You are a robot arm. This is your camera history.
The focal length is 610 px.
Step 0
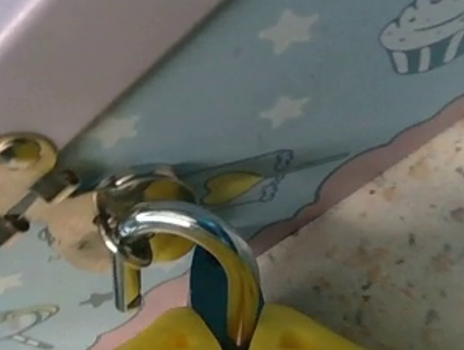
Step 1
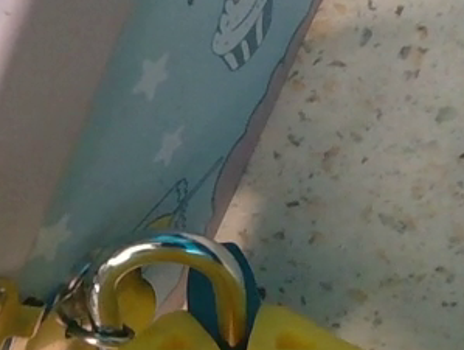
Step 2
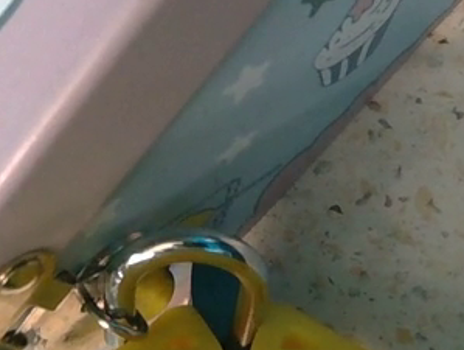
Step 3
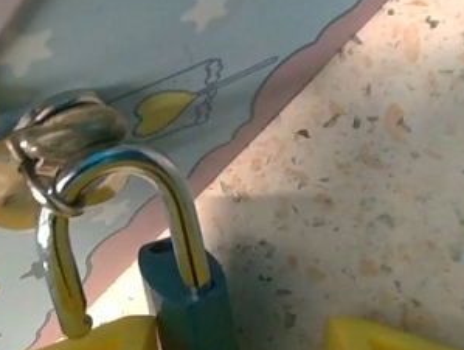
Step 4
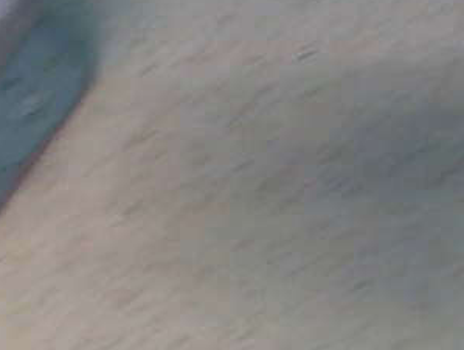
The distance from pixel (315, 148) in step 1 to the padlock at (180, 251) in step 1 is 45 millimeters.
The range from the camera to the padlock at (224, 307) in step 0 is 90 millimeters.
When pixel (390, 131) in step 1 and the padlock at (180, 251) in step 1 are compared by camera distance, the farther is pixel (390, 131) in step 1.
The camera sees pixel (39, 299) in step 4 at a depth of 256 millimeters.
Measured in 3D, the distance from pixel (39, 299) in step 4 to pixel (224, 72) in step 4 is 126 millimeters.
